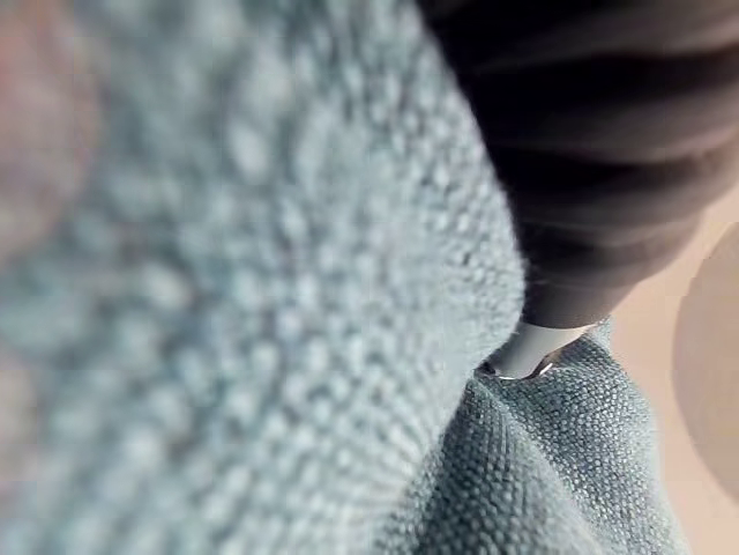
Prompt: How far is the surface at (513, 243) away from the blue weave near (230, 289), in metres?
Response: About 0.059 metres apart.

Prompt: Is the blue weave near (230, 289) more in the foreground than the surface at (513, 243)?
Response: yes

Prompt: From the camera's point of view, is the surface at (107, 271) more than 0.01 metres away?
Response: yes

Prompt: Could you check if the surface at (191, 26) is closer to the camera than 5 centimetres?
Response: yes

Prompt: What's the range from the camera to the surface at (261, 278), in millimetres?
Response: 29 millimetres from the camera.

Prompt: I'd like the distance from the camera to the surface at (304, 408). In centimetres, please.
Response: It's roughly 3.1 centimetres from the lens.

